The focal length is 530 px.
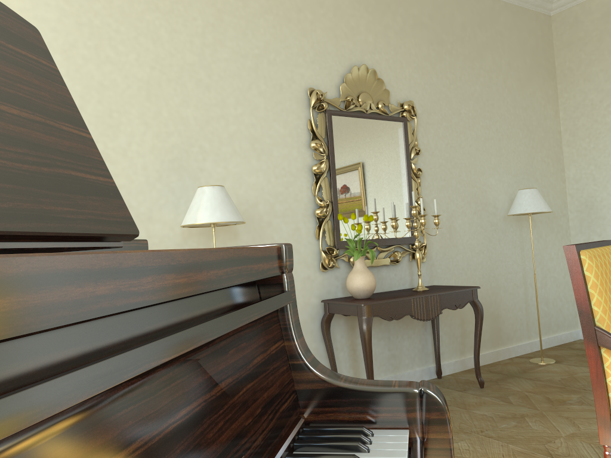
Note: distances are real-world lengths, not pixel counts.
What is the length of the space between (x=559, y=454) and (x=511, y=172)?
3082 mm

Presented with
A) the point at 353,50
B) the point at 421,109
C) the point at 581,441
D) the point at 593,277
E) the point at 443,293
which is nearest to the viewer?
the point at 593,277

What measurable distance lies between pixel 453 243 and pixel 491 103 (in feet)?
4.85

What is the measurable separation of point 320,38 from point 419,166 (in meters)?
1.34

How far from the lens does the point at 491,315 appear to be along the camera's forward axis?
192 inches

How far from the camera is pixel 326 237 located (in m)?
3.89

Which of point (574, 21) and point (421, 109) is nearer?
point (421, 109)

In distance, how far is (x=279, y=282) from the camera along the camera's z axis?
0.89 m

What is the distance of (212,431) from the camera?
22.0 inches

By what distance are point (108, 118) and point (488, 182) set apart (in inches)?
135

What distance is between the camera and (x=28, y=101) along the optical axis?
489 mm

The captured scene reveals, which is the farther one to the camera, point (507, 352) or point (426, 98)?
point (507, 352)

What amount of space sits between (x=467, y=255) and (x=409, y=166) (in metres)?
1.04

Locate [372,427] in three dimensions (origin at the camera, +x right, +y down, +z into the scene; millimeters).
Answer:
(108, 321, 852)

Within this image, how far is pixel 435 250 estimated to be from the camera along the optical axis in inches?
179

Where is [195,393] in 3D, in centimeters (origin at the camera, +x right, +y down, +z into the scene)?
(-11, 17, 54)

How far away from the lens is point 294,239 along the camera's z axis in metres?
3.78

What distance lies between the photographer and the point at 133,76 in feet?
10.6

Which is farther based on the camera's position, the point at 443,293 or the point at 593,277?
the point at 443,293

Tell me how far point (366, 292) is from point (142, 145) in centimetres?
175

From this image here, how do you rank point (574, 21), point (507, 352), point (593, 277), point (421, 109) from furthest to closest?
point (574, 21) > point (507, 352) > point (421, 109) > point (593, 277)

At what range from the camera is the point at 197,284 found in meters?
0.55

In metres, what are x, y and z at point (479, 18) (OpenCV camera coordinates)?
(1.67, -2.02, 5.08)
